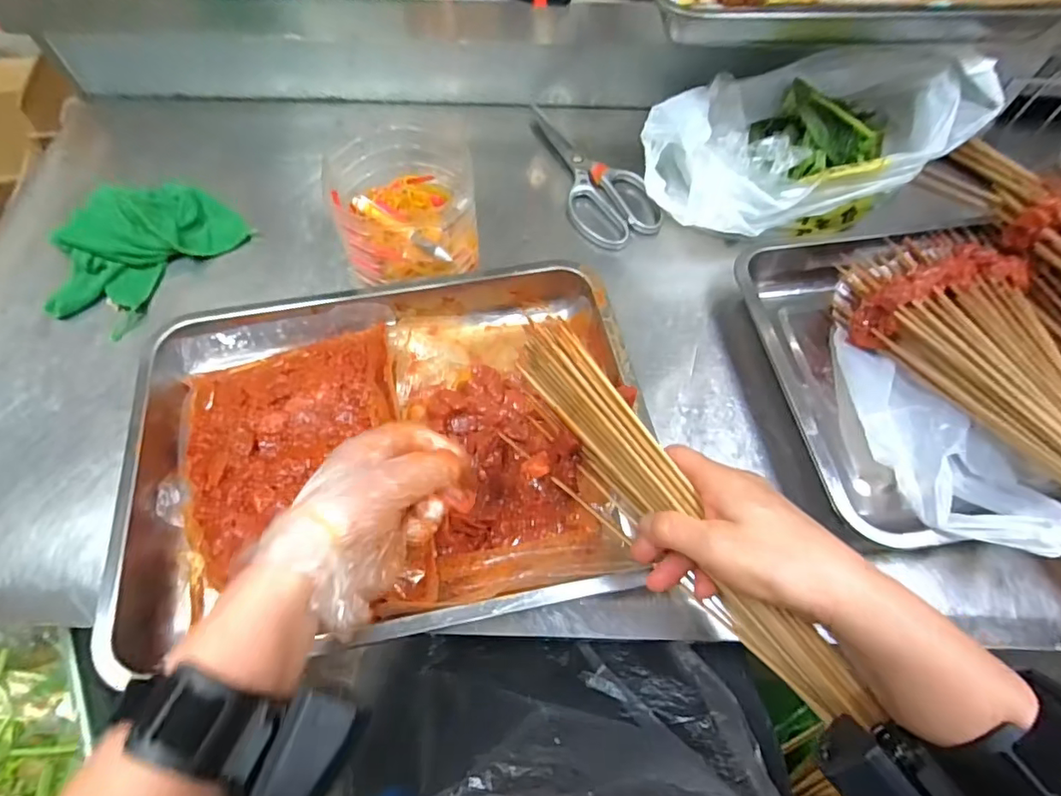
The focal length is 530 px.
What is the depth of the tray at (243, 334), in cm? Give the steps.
Opposite edges: (119, 474), (636, 383)
True span ≈ 41.8 cm
Apparent span = sqrt((636 - 119)^2 + (474 - 383)^2) = 525 px
Distance = focal length * true span / apparent span = 530 * 41.8 / 525 = 42.2 cm
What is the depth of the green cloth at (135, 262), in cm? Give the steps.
Opposite edges: (46, 312), (205, 192)
True span ≈ 19.8 cm
Apparent span = sqrt((205 - 46)^2 + (312 - 192)^2) = 199 px
Distance = focal length * true span / apparent span = 530 * 19.8 / 199 = 52.7 cm
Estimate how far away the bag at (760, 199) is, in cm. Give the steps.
Opposite edges: (645, 174), (1003, 98)
True span ≈ 37.4 cm
Apparent span = sqrt((1003 - 645)^2 + (174 - 98)^2) = 366 px
Distance = focal length * true span / apparent span = 530 * 37.4 / 366 = 54.2 cm
